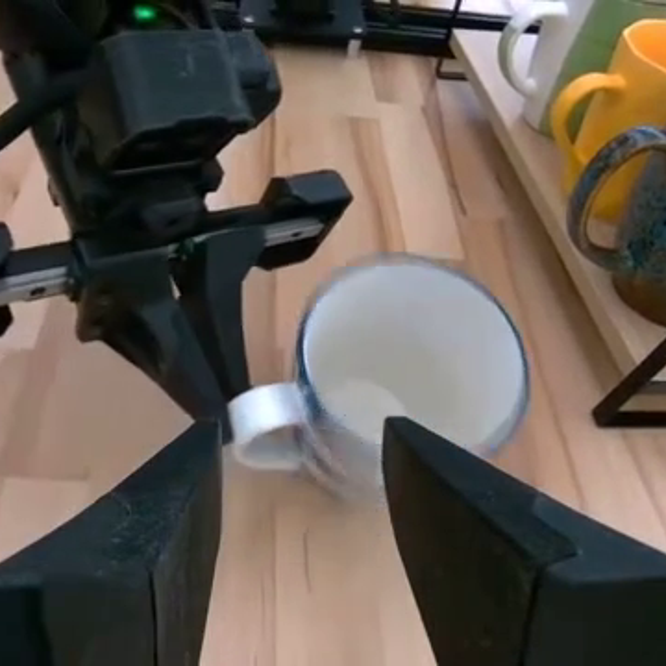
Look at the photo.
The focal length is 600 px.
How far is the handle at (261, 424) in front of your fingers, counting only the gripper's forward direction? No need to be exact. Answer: 9 centimetres
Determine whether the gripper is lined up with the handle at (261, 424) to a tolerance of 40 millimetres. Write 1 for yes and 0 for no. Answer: 0
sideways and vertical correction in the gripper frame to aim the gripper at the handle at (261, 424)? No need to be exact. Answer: left by 1 centimetre; down by 5 centimetres
